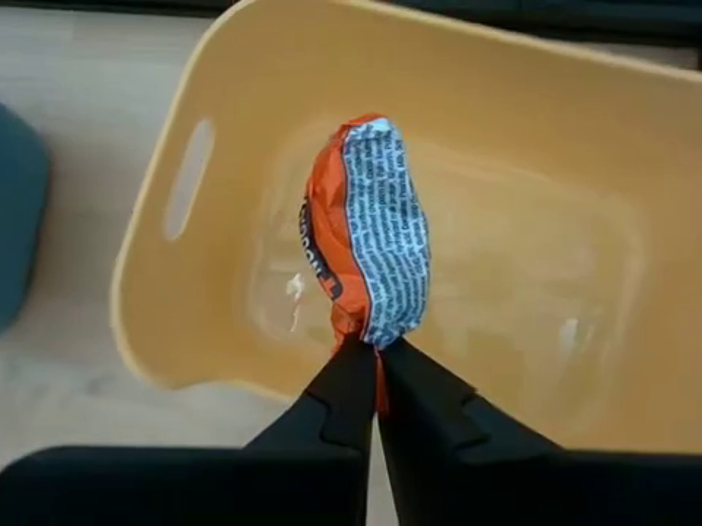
What's the distance from my viewpoint to the surface at (249, 104)? In inches, please. Return JSON.
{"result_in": 7.6}

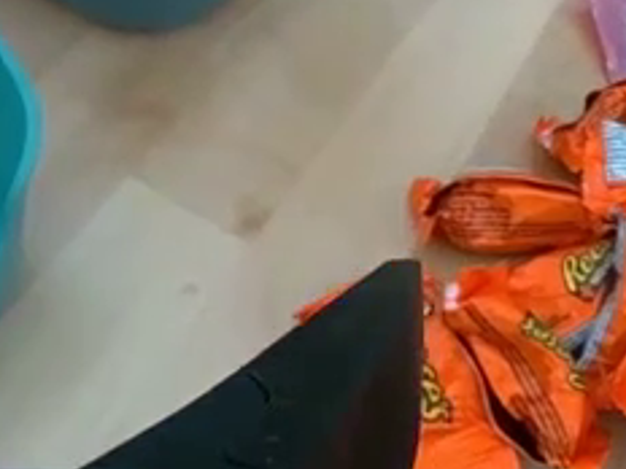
What's the distance from my viewpoint to the surface at (592, 55)? In inches, please. Return JSON.
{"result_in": 14.1}

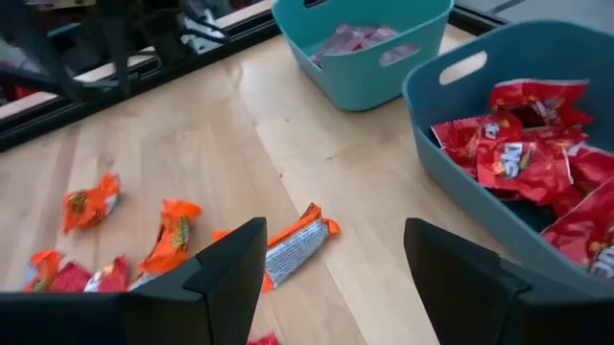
What's the distance from my viewpoint to the surface at (473, 98)? In inches, please. Return JSON.
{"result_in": 10.7}

